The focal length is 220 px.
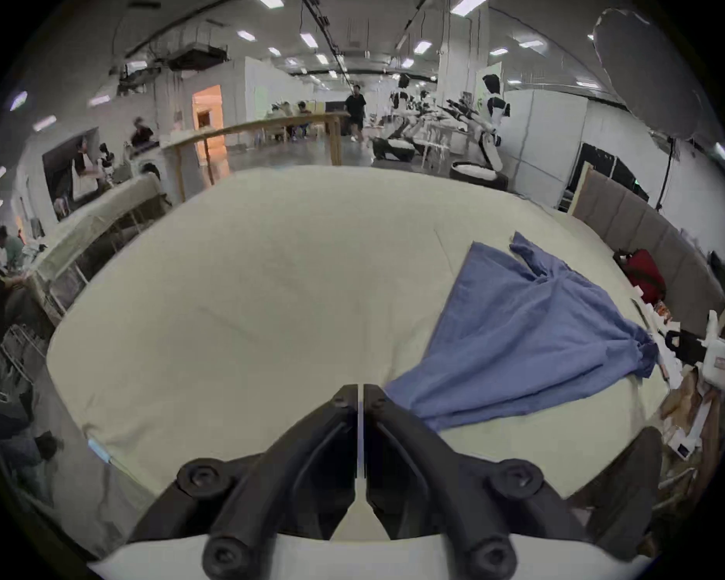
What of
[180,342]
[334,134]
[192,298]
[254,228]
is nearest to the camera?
[180,342]

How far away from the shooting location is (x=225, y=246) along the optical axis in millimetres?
395

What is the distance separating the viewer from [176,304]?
270 mm

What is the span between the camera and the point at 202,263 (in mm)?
350

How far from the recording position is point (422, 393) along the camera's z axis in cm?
20.0

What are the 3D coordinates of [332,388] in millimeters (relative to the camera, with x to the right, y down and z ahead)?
(-30, 99, 206)

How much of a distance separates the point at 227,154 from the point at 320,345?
6962 mm

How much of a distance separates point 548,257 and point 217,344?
0.647 metres

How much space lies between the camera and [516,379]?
0.210m

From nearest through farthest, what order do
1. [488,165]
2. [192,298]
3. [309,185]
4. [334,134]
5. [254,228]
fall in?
1. [192,298]
2. [254,228]
3. [309,185]
4. [334,134]
5. [488,165]

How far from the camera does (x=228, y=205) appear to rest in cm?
57.7

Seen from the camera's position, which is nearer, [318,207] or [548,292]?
[548,292]

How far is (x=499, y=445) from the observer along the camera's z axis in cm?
16.3

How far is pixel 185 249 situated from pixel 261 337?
34.9 centimetres

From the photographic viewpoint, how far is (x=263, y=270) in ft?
1.106

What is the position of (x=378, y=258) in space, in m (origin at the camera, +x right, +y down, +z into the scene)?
(0.028, -0.053, 0.374)

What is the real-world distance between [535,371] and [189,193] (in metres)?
2.815

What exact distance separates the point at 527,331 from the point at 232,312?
41.9cm

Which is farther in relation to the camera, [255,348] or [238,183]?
[238,183]

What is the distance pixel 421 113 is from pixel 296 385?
155.18 inches

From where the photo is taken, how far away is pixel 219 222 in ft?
1.589

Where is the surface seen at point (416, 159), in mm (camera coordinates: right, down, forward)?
(955, -2301, 3376)
